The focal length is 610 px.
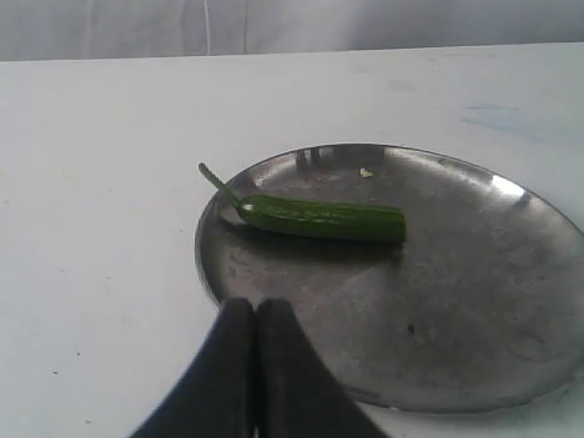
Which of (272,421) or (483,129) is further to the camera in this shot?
(483,129)

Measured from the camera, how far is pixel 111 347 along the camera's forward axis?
303 mm

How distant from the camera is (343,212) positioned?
0.375m

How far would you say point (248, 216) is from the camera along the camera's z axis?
37.6 centimetres

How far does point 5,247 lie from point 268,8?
0.383 metres

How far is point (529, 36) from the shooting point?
0.692m

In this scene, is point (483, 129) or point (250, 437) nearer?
point (250, 437)

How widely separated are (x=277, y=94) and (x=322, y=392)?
506 mm

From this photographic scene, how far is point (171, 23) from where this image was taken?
2.022 feet

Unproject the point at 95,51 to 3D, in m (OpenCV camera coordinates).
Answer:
(-0.206, -0.175, 0.624)

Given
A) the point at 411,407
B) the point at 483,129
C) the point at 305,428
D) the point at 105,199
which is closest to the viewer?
the point at 305,428

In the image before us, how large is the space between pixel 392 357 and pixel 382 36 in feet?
1.463

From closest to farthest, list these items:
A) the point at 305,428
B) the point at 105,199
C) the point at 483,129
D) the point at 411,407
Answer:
the point at 305,428, the point at 411,407, the point at 105,199, the point at 483,129

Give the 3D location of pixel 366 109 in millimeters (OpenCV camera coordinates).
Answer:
(66, -99, 551)

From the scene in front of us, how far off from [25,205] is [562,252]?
0.336 metres

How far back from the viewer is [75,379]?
0.939 feet

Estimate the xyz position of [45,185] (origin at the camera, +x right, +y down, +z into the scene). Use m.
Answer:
(-0.172, -0.023, 0.418)

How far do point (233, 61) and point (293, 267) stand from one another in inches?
13.62

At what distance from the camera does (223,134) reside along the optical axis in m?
0.496

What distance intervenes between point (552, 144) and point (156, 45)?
38.9 cm

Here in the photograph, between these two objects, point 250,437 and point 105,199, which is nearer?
point 250,437

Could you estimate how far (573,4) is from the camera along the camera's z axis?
0.674 m

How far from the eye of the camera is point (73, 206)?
0.399 meters
